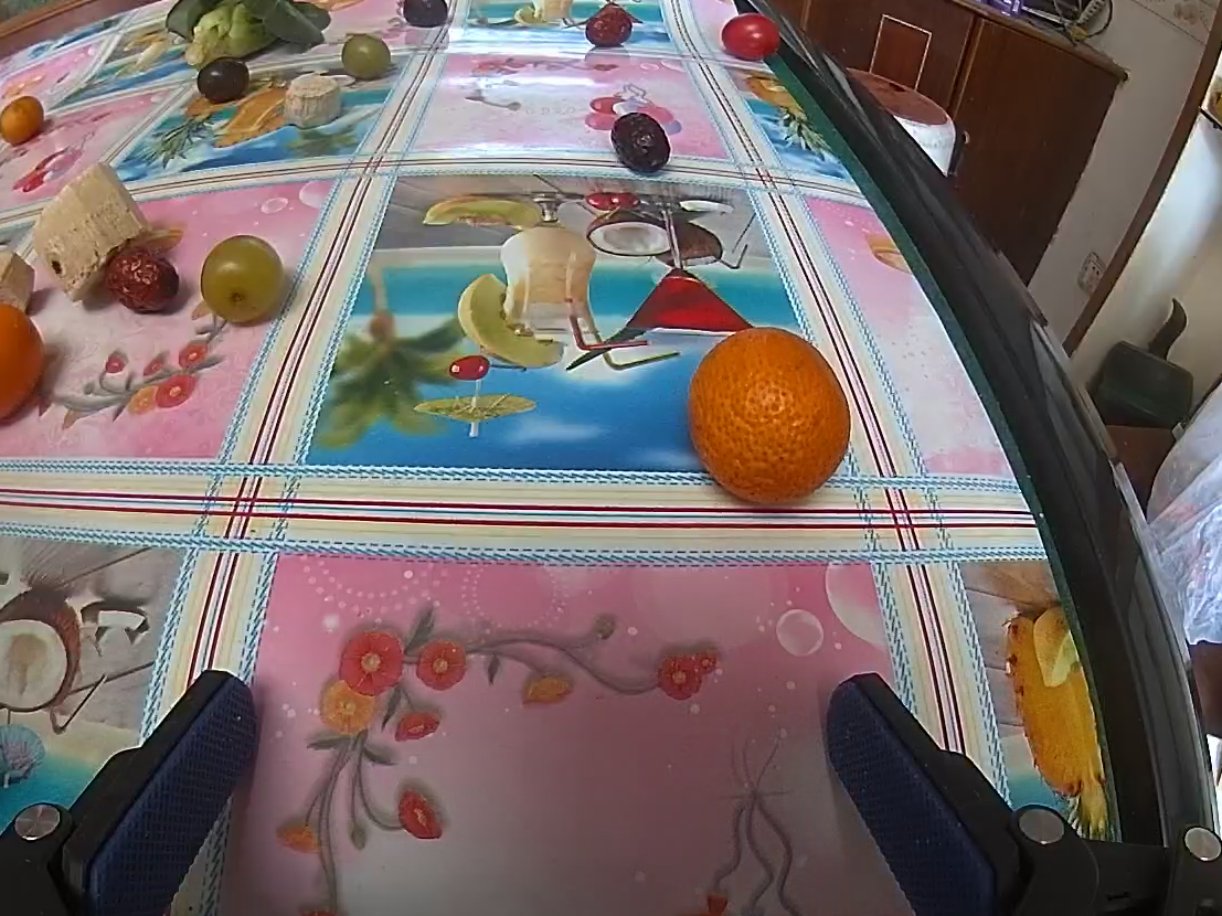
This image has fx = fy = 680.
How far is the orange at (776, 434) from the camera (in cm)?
13.1
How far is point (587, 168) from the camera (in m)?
0.22
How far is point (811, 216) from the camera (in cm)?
21.0
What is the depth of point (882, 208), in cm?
22.1
